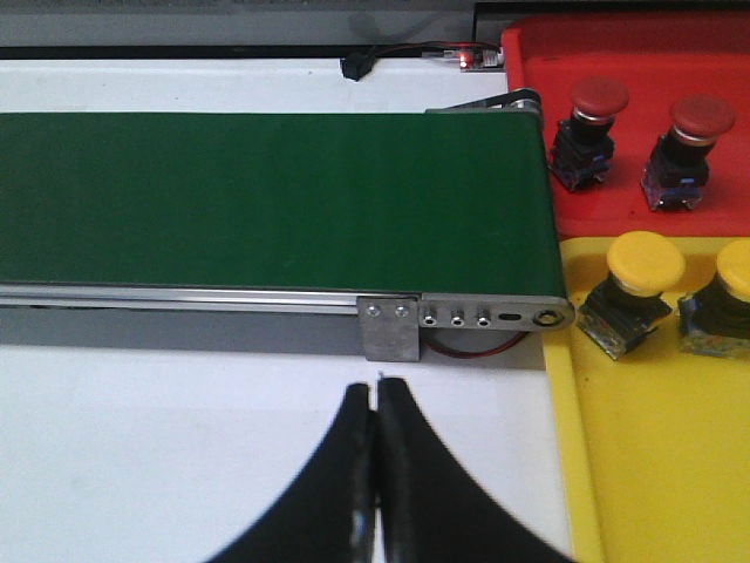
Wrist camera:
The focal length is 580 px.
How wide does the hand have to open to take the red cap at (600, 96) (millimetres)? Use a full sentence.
Edge to edge, the red cap at (600, 96) spans 36 mm.
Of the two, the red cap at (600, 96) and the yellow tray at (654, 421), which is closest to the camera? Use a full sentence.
Between the red cap at (600, 96) and the yellow tray at (654, 421), the lens is nearest to the yellow tray.
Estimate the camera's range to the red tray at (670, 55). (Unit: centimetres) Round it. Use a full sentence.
Looking through the camera, the red tray at (670, 55) is about 52 cm away.
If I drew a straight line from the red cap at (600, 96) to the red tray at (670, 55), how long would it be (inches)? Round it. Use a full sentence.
The red tray at (670, 55) lies at a distance from the red cap at (600, 96) of about 8 in.
